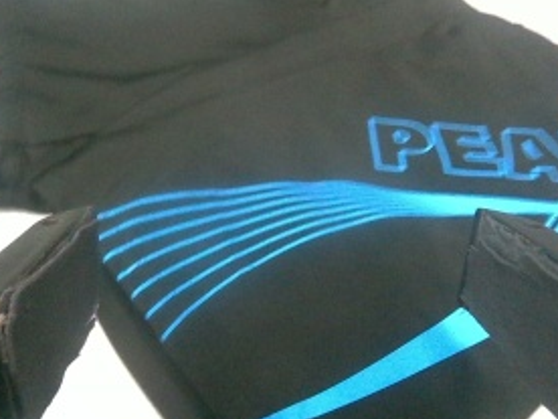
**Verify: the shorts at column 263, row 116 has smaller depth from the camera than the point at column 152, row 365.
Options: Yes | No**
No

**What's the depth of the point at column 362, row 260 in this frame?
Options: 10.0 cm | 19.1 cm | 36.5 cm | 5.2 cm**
19.1 cm

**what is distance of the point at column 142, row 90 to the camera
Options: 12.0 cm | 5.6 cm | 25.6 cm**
25.6 cm

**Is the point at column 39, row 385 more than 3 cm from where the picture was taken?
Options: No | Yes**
Yes

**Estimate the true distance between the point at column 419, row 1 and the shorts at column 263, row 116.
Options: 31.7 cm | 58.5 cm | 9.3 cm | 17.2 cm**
17.2 cm

